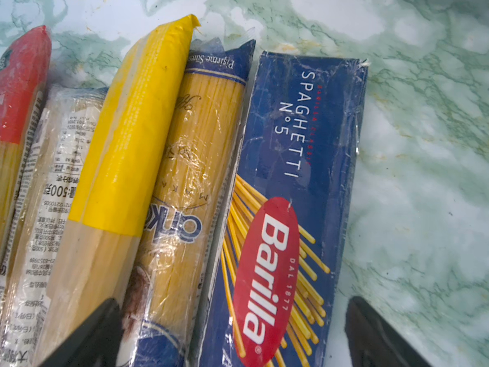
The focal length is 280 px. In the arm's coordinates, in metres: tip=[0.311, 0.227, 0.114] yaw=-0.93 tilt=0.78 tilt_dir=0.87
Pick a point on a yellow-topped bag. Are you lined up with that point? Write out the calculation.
Yellow-topped bag: at (131, 136)
Where the gripper would land, going straight down: (254, 284)
Offset right in the image ≈ -0.074 m
Offset up in the image ≈ 0.081 m
Image right, in the arm's axes = (cos(yaw), sin(yaw)) = (cos(-0.93), sin(-0.93)) = (0.598, -0.802)
Image up, in the arm's axes = (-sin(yaw), cos(yaw)) = (0.802, 0.598)
Move = offset right × image right + offset up × image up = -0.074 × (0.598, -0.802) + 0.081 × (0.802, 0.598) = (0.021, 0.108) m
New position = tip + move = (0.311, 0.227) + (0.021, 0.108) = (0.332, 0.335) m
Distance to move = √(0.021² + 0.108²) = 0.110 m
Lined up (within 0.02 m)? 0.110 ≥ 0.02, so no
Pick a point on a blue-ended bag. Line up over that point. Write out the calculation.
Blue-ended bag: at (200, 153)
Where the gripper would land, going straight down: (254, 284)
Offset right in the image ≈ -0.036 m
Offset up in the image ≈ 0.076 m
Image right, in the arm's axes = (cos(yaw), sin(yaw)) = (cos(-0.93), sin(-0.93)) = (0.598, -0.802)
Image up, in the arm's axes = (-sin(yaw), cos(yaw)) = (0.802, 0.598)
Move = offset right × image right + offset up × image up = -0.036 × (0.598, -0.802) + 0.076 × (0.802, 0.598) = (0.039, 0.074) m
New position = tip + move = (0.311, 0.227) + (0.039, 0.074) = (0.350, 0.301) m
Distance to move = √(0.039² + 0.074²) = 0.084 m
Lined up already (within 0.02 m)? 0.084 ≥ 0.02, so no
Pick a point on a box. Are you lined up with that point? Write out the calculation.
Box: at (285, 214)
Where the gripper would land, going straight down: (254, 284)
Offset right in the image ≈ 0.019 m
Offset up in the image ≈ 0.036 m
Image right, in the arm's axes = (cos(yaw), sin(yaw)) = (cos(-0.93), sin(-0.93)) = (0.598, -0.802)
Image up, in the arm's axes = (-sin(yaw), cos(yaw)) = (0.802, 0.598)
Move = offset right × image right + offset up × image up = 0.019 × (0.598, -0.802) + 0.036 × (0.802, 0.598) = (0.040, 0.006) m
New position = tip + move = (0.311, 0.227) + (0.040, 0.006) = (0.351, 0.233) m
Distance to move = √(0.040² + 0.006²) = 0.040 m
Lined up (within 0.02 m)? 0.040 ≥ 0.02, so no
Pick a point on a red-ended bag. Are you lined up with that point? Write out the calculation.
Red-ended bag: at (7, 119)
Where the gripper would land, going straight down: (254, 284)
Offset right in the image ≈ -0.200 m
Offset up in the image ≈ 0.112 m
Image right, in the arm's axes = (cos(yaw), sin(yaw)) = (cos(-0.93), sin(-0.93)) = (0.598, -0.802)
Image up, in the arm's axes = (-sin(yaw), cos(yaw)) = (0.802, 0.598)
Move = offset right × image right + offset up × image up = -0.200 × (0.598, -0.802) + 0.112 × (0.802, 0.598) = (-0.030, 0.227) m
New position = tip + move = (0.311, 0.227) + (-0.030, 0.227) = (0.281, 0.454) m
Distance to move = √((-0.030)² + 0.227²) = 0.229 m
Lined up (within 0.02 m)? 0.229 ≥ 0.02, so no
